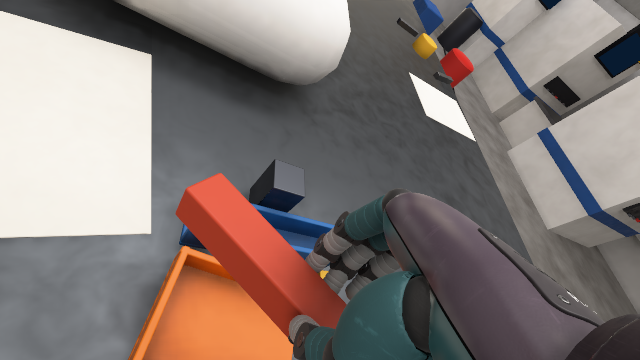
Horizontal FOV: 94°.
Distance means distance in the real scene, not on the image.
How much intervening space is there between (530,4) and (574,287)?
173.50 inches

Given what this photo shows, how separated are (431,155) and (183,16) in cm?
74.8

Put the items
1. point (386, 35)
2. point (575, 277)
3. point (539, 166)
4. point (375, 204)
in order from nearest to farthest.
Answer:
point (375, 204)
point (386, 35)
point (575, 277)
point (539, 166)

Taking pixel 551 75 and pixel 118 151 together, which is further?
pixel 551 75

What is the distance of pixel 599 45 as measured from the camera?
425.3 cm

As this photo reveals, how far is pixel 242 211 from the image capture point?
19.5 centimetres

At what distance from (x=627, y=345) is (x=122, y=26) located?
65.8 centimetres

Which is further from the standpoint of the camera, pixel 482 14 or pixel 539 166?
pixel 482 14

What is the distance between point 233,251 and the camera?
0.183m

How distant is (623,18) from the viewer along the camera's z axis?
5188 mm

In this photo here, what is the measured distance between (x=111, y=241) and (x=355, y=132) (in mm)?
556

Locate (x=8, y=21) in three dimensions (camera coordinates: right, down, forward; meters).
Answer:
(-0.412, -0.210, 0.395)

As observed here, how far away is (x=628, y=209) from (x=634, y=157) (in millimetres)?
585

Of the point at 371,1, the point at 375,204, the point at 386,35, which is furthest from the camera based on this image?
the point at 371,1

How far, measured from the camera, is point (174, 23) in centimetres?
49.6

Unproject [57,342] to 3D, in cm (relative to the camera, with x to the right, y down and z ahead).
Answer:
(-24.2, 15.0, 27.5)

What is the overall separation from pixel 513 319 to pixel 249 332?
0.361m

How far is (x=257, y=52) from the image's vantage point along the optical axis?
537 mm

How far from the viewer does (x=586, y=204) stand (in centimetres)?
354.2

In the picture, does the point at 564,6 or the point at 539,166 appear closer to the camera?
the point at 539,166

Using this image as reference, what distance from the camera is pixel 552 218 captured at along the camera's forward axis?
3798mm

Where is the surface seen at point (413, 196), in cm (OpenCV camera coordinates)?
(4.0, 0.7, 12.8)

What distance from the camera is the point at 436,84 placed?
1332 mm
